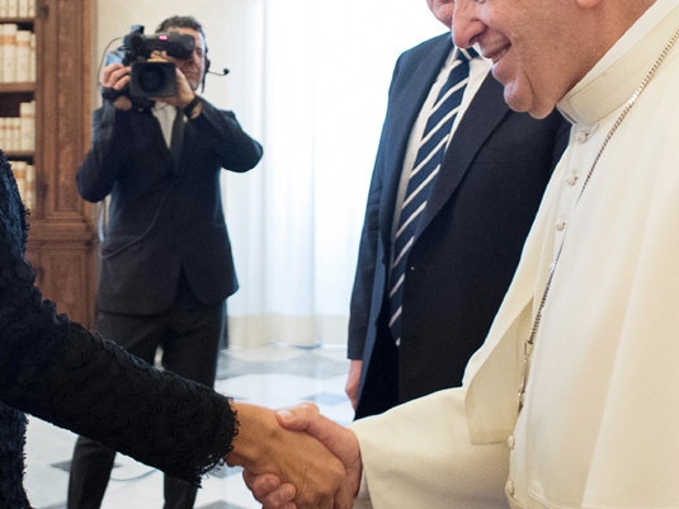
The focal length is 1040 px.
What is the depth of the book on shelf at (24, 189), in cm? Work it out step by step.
Edge pixels: (15, 160), (31, 211)
Actual size ≈ 34.4 cm
Apparent size = √((31 - 15)² + (211 - 160)²) = 53 px
Distance = focal length · actual size / apparent size = 1040 · 34.4 / 53 = 675.0 cm
